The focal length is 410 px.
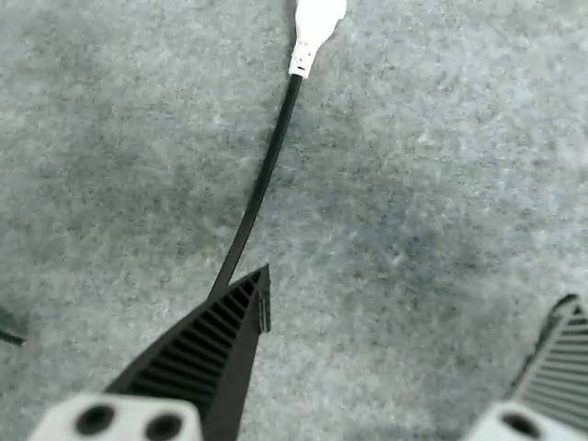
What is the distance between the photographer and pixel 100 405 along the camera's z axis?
7.2 centimetres

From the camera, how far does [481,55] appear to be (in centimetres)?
19.6

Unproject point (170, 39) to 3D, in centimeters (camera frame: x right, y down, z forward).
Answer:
(-6.1, -8.9, 20.6)

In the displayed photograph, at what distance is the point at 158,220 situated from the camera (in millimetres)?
197

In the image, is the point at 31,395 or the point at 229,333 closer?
the point at 229,333

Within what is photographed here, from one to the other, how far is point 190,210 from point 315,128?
2.80 inches

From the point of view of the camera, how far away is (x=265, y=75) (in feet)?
0.66

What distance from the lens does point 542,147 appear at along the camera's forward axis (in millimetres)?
190

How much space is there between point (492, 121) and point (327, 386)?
14.3 centimetres

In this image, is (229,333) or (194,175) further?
(194,175)

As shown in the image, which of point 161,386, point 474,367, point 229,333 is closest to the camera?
point 161,386

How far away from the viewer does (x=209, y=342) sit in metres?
0.10

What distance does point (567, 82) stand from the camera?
0.632ft

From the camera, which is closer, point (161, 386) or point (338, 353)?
point (161, 386)

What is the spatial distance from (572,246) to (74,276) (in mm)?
228

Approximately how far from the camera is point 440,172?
191 millimetres

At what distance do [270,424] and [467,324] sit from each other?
98 millimetres

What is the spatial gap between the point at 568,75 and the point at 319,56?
0.381 ft

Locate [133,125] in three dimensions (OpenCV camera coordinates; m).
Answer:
(-0.078, -0.046, 0.203)

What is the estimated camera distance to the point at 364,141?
0.20m

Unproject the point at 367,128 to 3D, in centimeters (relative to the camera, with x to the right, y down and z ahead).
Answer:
(3.5, -4.4, 19.6)

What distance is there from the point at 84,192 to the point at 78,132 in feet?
0.10

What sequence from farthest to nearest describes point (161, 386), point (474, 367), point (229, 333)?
point (474, 367) → point (229, 333) → point (161, 386)
